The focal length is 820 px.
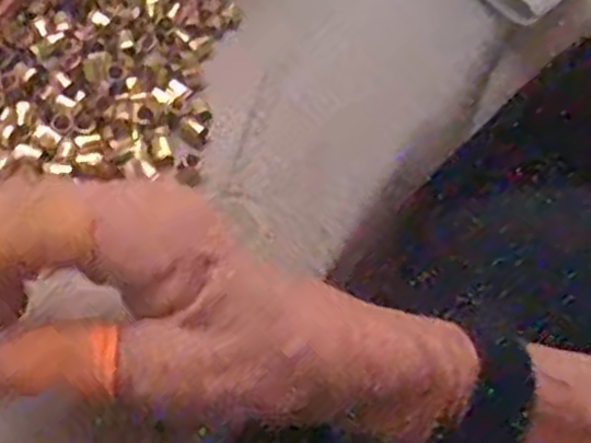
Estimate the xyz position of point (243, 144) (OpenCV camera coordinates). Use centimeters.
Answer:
(-2.5, -3.4, 36.2)

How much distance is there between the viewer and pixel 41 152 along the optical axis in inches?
12.55

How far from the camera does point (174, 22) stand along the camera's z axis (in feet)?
1.288

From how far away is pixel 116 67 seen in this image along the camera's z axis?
0.357 metres

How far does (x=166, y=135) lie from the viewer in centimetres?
35.0

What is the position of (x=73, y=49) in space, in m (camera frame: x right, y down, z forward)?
(-0.100, -0.077, 0.354)

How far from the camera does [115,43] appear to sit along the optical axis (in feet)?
1.192

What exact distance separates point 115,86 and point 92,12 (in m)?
0.044

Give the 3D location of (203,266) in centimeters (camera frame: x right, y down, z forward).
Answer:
(-2.7, 1.2, 23.0)

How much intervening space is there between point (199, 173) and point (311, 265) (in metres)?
0.060

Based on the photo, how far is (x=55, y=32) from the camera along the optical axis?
361 millimetres

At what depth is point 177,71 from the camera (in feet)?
1.237

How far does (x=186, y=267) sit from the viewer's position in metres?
0.228

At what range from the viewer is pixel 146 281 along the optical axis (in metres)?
0.225
